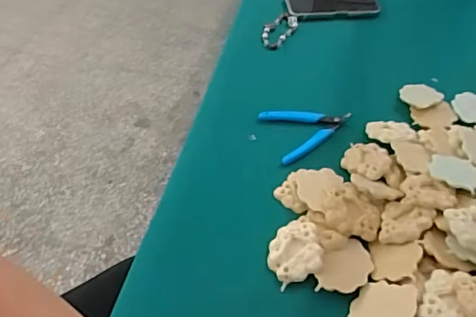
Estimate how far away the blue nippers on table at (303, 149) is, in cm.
64.7
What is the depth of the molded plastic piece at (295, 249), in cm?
50.5
